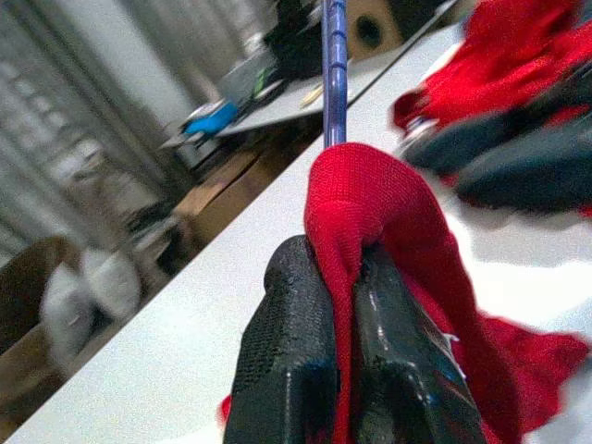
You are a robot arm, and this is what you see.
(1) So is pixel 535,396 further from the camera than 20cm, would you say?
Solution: Yep
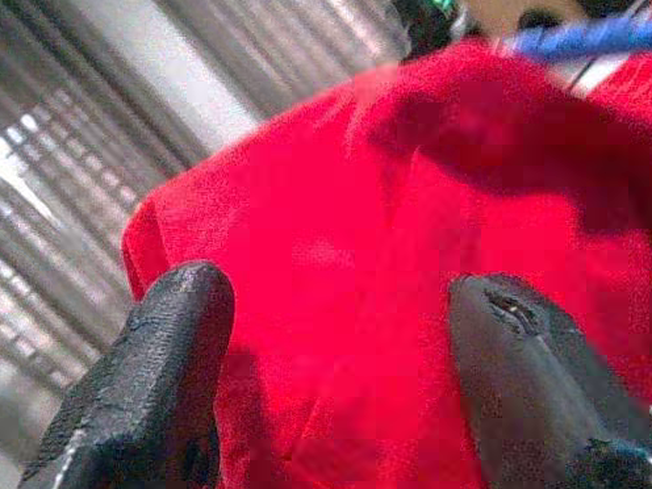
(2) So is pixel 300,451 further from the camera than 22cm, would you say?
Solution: Nope
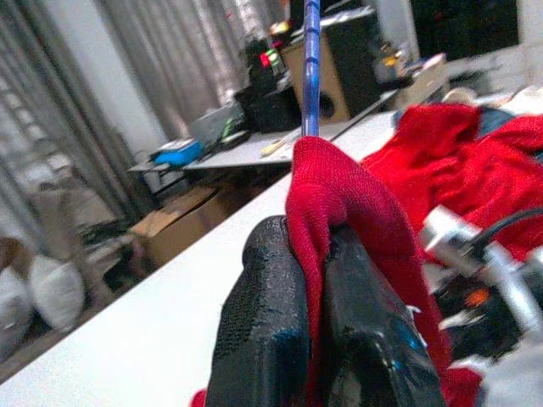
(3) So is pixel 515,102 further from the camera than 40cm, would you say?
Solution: Yep
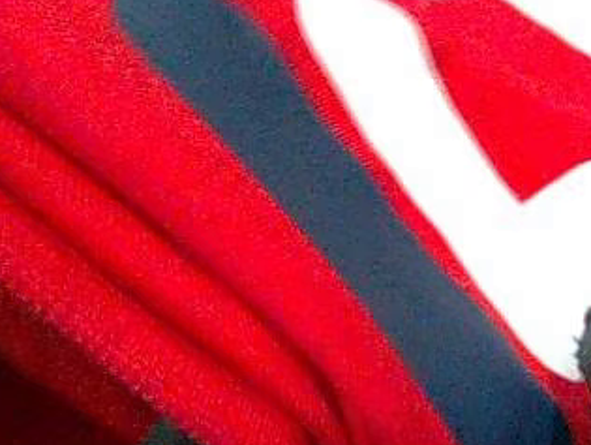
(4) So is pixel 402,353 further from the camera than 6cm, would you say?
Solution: Yep
